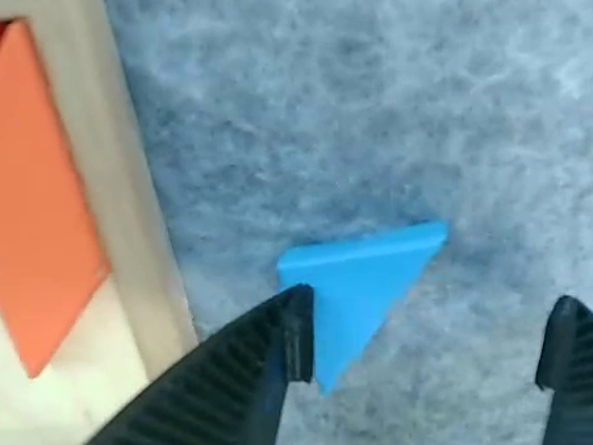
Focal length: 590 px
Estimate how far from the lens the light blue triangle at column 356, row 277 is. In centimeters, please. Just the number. 11.1
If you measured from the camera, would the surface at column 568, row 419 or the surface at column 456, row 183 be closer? surface at column 568, row 419
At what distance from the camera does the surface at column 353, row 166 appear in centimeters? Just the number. 11.1
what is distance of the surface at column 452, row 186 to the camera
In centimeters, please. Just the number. 11.1
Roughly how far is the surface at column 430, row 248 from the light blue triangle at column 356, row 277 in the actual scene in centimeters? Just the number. 1.5
